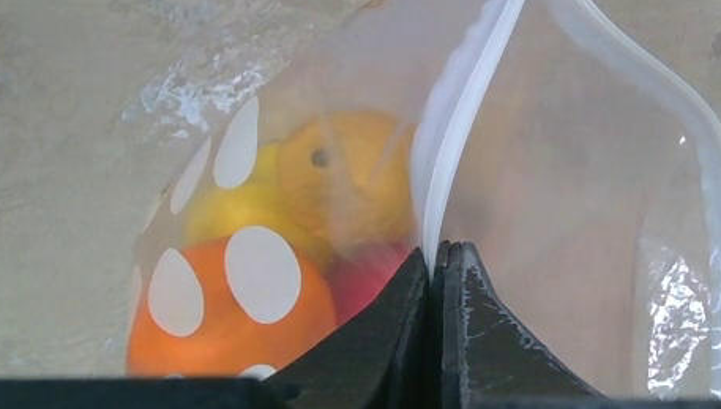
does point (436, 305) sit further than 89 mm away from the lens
yep
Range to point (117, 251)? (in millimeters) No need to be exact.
389
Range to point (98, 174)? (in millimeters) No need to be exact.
398
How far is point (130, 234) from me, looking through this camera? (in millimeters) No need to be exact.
390
